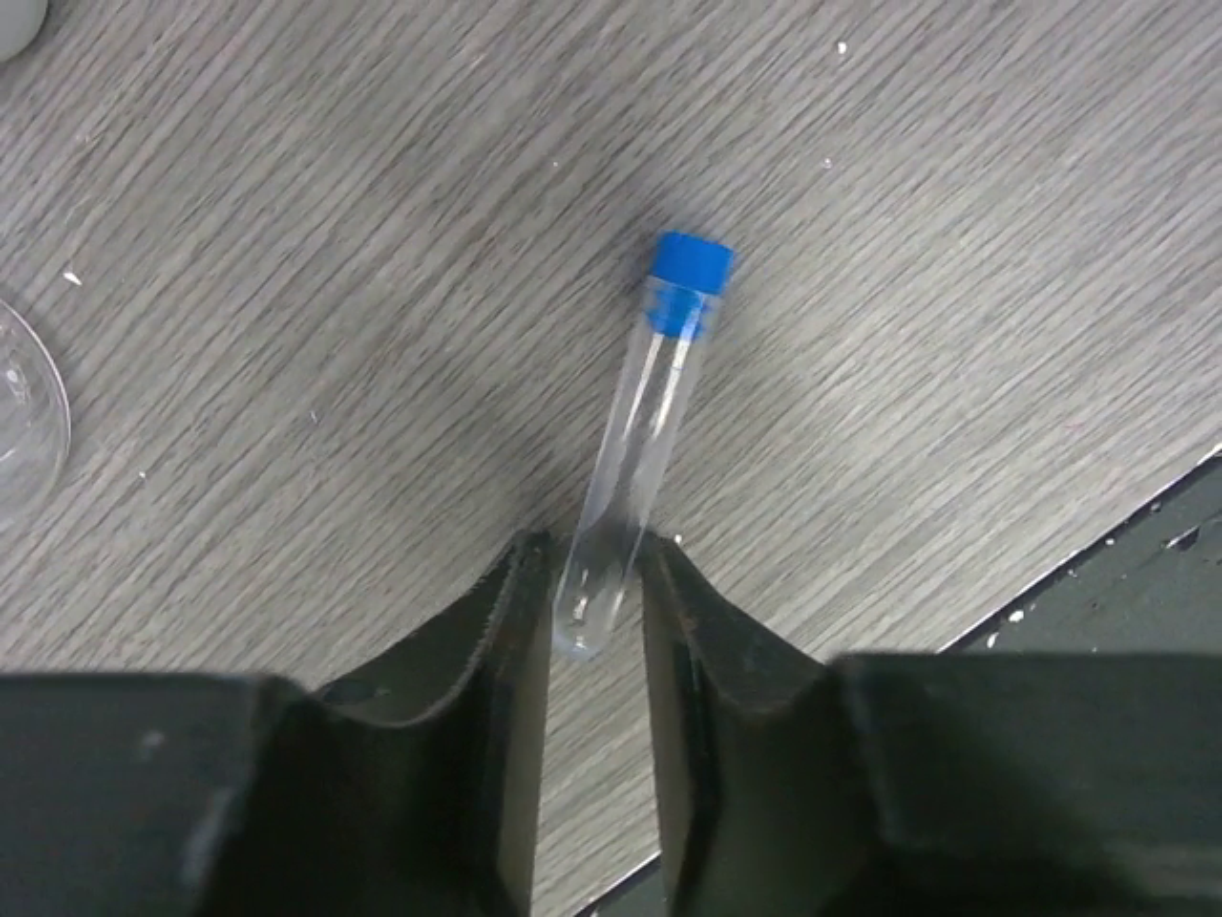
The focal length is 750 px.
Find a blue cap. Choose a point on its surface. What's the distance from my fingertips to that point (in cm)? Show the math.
Where the fingertips would meet: at (595, 554), depth ≈ 14.9 cm
Blue cap: at (690, 262), depth ≈ 12.8 cm
Forward = object depth − fingertip depth = 12.8 − 14.9 = -2.1 cm
Right of the fingertips ≈ 1.7 cm
Down from the fingertips ≈ -5.2 cm
Distance = √(forward² + right² + down²) = √((-2.1)² + 1.7² + (-5.2)²) = 5.9 cm
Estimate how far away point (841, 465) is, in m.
0.147
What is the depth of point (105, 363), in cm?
14.2
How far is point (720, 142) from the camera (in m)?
0.131
